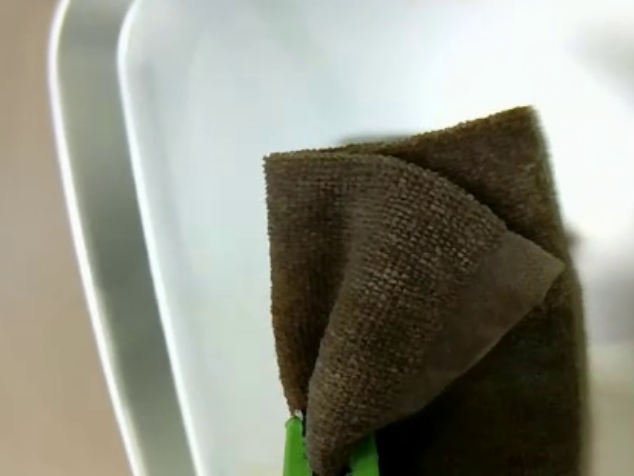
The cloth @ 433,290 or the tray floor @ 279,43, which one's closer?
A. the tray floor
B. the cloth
B. the cloth
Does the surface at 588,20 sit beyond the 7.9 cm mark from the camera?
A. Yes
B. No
A. Yes
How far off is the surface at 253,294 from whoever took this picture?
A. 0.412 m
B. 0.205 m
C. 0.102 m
B. 0.205 m
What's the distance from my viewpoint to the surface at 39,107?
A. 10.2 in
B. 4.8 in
A. 10.2 in
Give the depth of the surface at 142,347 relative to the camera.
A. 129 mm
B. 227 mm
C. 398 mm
B. 227 mm
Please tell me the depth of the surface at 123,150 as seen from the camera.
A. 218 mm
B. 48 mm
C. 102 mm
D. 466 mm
A. 218 mm
